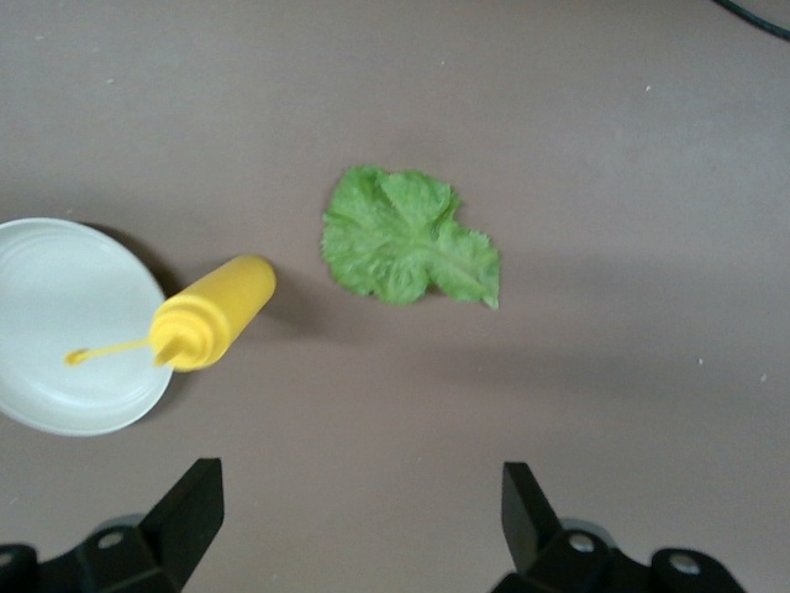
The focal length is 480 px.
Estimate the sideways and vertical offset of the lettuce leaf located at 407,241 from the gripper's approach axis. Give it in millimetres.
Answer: 21 to the right, 79 up
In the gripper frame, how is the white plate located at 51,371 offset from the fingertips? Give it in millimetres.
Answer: 310 to the left, 40 down, 277 forward
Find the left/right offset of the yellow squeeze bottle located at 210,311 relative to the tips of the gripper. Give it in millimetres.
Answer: 101 to the left
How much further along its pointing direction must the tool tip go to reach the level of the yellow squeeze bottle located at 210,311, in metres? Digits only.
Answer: 0.130
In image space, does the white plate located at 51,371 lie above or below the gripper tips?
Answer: Above.
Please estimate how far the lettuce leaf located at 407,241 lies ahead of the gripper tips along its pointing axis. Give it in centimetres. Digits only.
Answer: 24.5
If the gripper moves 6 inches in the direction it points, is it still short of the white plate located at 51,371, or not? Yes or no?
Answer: Yes.
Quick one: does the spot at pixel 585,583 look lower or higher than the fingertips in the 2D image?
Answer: Lower.
